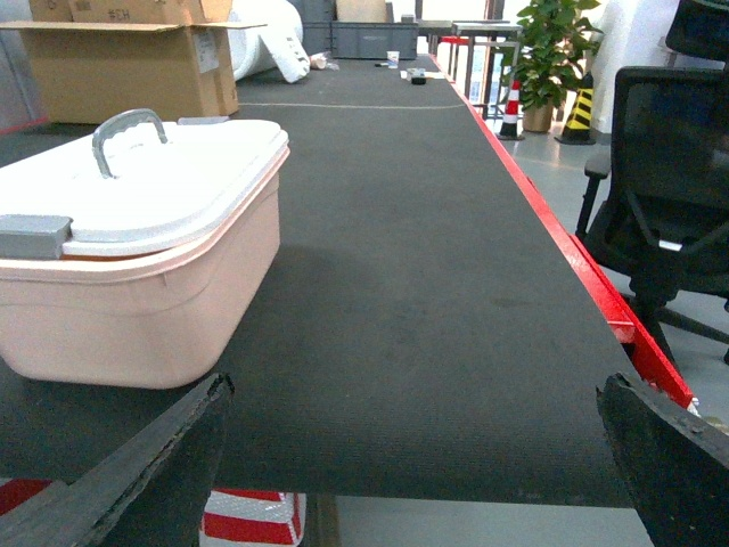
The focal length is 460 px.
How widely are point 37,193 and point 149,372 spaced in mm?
165

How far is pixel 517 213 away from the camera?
2.450 ft

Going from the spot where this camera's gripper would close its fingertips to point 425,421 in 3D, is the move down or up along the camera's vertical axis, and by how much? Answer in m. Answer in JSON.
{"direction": "down", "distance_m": 0.089}

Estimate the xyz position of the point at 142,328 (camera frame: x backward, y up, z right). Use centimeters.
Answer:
(-33.9, -3.2, -16.8)

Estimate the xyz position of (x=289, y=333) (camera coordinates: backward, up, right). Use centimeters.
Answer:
(-46.7, -4.9, -8.2)

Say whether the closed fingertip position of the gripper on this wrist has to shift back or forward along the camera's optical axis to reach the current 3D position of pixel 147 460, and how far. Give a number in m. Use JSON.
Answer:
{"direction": "back", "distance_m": 0.030}

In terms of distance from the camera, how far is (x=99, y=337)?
34.8 centimetres

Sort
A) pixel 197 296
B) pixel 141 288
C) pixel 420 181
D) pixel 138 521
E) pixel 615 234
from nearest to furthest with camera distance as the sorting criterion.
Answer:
pixel 138 521 < pixel 141 288 < pixel 197 296 < pixel 420 181 < pixel 615 234

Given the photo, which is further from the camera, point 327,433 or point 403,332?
point 403,332

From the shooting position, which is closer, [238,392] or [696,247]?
[238,392]

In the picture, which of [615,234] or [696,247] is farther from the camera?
[615,234]

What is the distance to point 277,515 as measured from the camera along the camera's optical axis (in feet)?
3.071

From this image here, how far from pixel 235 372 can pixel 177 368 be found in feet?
0.192

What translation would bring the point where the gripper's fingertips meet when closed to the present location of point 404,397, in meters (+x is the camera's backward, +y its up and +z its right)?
(-0.295, -0.074, 0.021)

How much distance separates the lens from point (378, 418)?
38.1 centimetres

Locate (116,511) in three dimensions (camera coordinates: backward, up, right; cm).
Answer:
(-6.3, -3.1, -3.5)

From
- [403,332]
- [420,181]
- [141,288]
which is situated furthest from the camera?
[420,181]

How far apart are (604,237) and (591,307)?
1.159 metres

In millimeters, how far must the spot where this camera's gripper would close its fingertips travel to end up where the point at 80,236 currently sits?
292

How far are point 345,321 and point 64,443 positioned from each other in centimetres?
26.4

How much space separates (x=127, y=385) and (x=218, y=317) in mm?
95

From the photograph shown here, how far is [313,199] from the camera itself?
0.796 metres

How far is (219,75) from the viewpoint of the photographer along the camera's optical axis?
1.304 meters

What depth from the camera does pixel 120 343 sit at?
350mm

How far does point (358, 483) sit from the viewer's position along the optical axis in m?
0.362

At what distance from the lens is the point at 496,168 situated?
955 mm

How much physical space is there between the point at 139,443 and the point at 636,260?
1.612 metres
